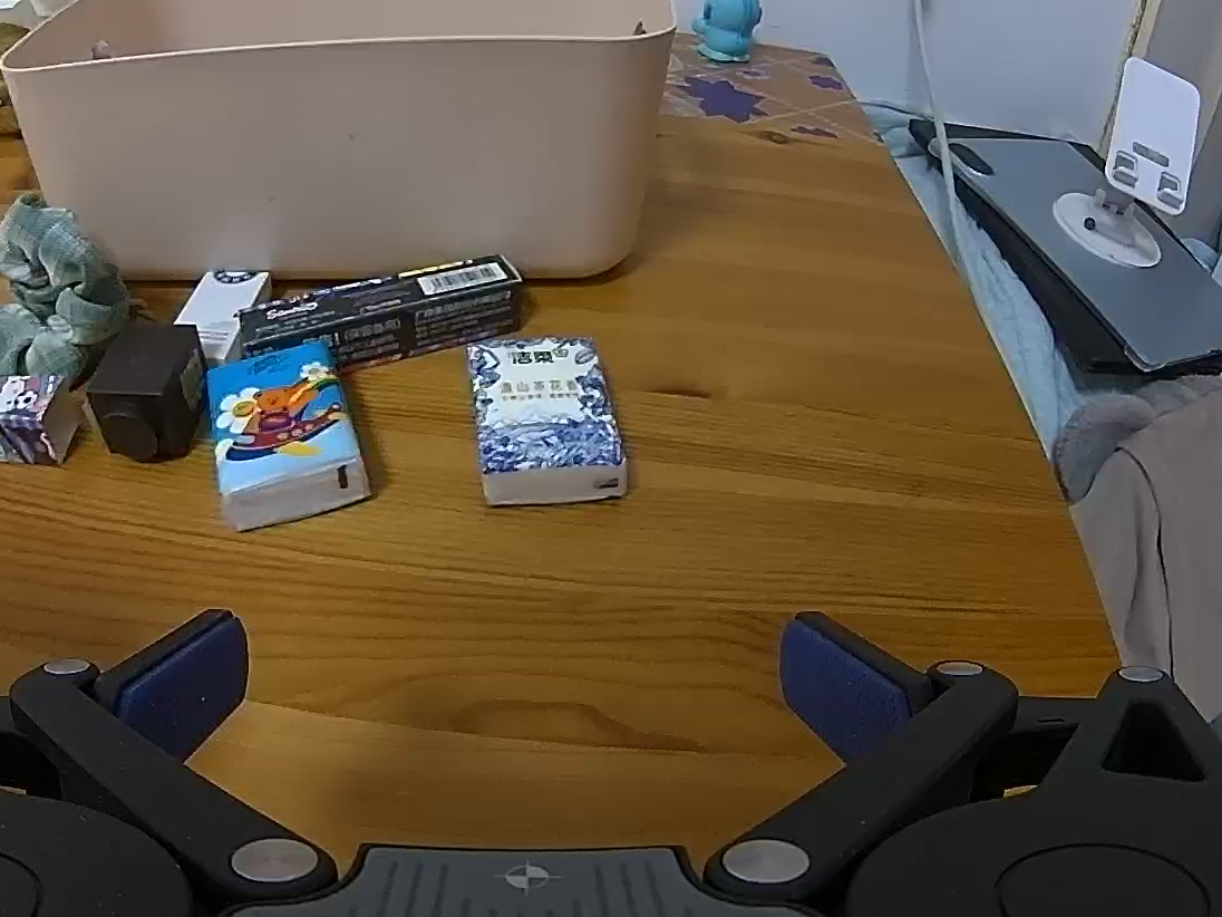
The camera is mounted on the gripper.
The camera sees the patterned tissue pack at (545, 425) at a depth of 27.5 cm.
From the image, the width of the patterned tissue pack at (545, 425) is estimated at 4.7 cm.
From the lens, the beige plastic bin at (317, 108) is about 29.0 cm away.
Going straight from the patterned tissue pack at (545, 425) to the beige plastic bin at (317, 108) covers 14.7 cm.
